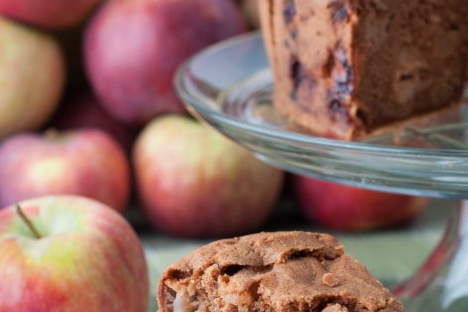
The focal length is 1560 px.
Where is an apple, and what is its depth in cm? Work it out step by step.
Location: (201, 180)
Edges: (133, 149), (269, 212)
Apparent span = √((269 − 133)² + (212 − 149)²) = 150 px
Actual span ≈ 7.7 cm
Depth = focal length × actual span / apparent span = 1560 × 7.7 / 150 = 80.1 cm
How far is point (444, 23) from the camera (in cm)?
67.7
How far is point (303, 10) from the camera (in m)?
0.656
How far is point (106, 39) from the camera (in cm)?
80.8
